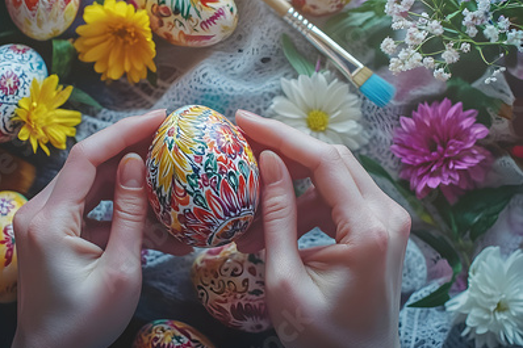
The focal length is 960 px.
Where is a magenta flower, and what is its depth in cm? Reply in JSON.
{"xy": [442, 150], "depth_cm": 47.3}
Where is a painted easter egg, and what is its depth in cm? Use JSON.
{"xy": [203, 177], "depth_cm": 41.7}
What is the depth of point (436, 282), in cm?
48.6
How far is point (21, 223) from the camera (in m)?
0.443
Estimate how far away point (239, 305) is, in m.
0.459
